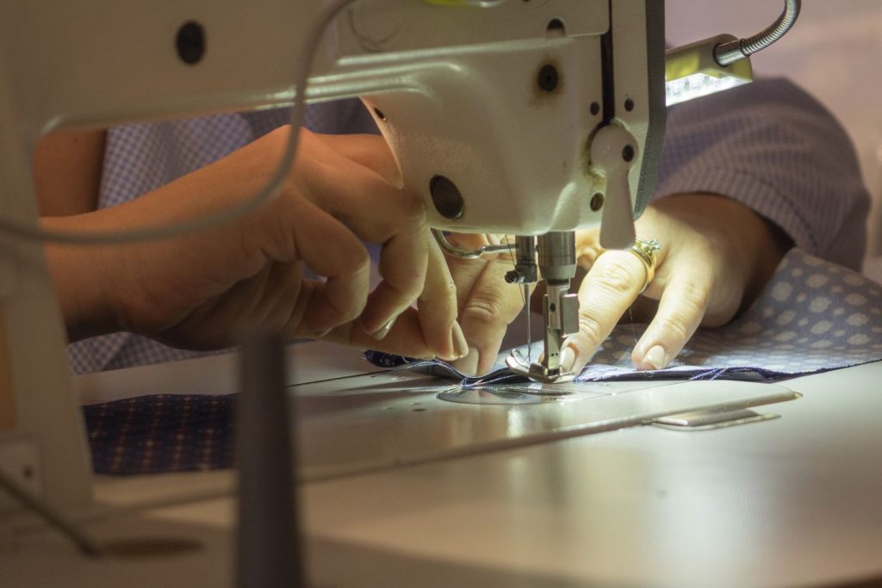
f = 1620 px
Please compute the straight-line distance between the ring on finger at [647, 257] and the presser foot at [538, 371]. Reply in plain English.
The presser foot at [538, 371] lies at a distance from the ring on finger at [647, 257] of about 4.7 inches.
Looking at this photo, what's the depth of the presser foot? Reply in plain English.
Along the camera's viewing axis, the presser foot is 22.9 inches out.
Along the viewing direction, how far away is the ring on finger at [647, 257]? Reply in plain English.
The distance from the camera to the ring on finger at [647, 257] is 26.8 inches.
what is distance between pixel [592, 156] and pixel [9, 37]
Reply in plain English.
Taking depth into account, pixel [592, 156] and pixel [9, 37] are 7.7 inches apart.
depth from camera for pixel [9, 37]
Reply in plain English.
The camera sees pixel [9, 37] at a depth of 19.3 inches.
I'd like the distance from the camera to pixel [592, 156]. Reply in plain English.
The picture puts pixel [592, 156] at a depth of 21.7 inches.
